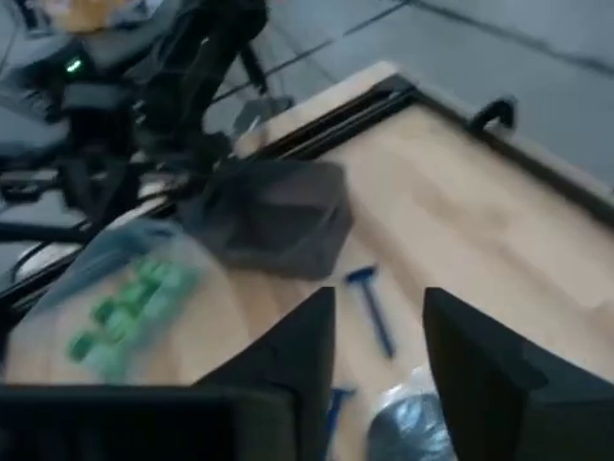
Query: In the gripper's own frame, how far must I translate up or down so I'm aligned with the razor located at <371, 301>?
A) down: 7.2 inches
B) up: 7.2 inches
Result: A
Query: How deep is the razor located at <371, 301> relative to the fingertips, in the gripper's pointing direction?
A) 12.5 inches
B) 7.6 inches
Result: A
